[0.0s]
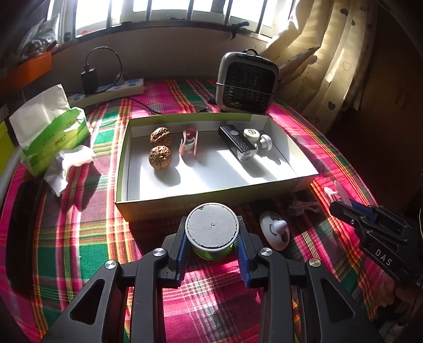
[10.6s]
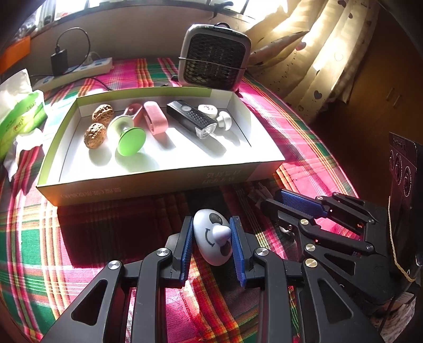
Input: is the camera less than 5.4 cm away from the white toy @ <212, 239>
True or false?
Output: false
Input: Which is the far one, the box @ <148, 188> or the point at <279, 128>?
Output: point at <279, 128>
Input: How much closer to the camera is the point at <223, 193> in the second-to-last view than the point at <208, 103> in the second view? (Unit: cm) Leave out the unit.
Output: 8.5
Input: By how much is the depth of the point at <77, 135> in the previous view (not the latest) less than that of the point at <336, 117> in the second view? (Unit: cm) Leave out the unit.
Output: 48.1
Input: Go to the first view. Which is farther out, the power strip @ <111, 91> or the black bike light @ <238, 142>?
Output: power strip
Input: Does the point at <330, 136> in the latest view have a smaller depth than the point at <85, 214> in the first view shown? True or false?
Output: false
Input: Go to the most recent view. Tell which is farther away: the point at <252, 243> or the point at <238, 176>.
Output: point at <238, 176>
